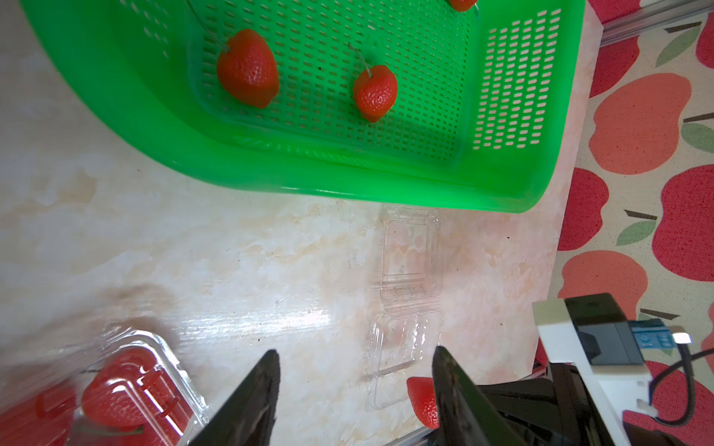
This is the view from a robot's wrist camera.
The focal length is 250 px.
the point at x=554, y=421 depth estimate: 7 in
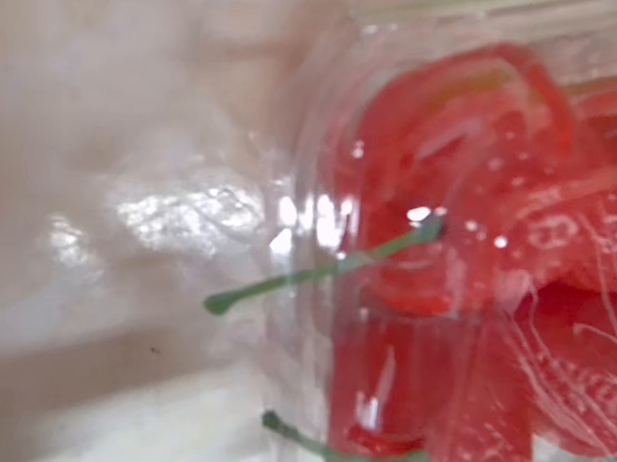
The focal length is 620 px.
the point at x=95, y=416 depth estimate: 4 in
